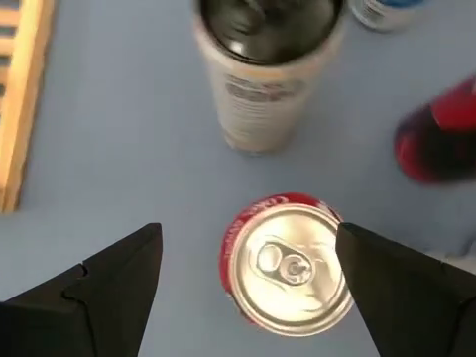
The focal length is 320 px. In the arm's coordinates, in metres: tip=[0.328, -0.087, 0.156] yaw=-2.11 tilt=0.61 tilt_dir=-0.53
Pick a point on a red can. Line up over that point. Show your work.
Red can: pixel (286, 263)
Going straight down, the gripper lands at: (245, 242)
Gap right in the picture ~ 0.016 m
Gap up in the picture ~ -0.009 m
Picture right, in the arm's axes = (cos(yaw), sin(yaw)) = (cos(-2.11), sin(-2.11)) = (-0.513, -0.858)
Picture up, in the arm's axes = (-sin(yaw), cos(yaw)) = (0.858, -0.513)
Move = gap right * picture right + gap up * picture up = 0.016 * (-0.513, -0.858) + (-0.009) * (0.858, -0.513) = (-0.016, -0.009) m
Target = tip + move = (0.328, -0.087) + (-0.016, -0.009) = (0.312, -0.096) m
Distance to move = sqrt((-0.016)**2 + (-0.009)**2) = 0.018 m
Lined up before the move (within 0.02 m)? 0.018 < 0.02, so yes
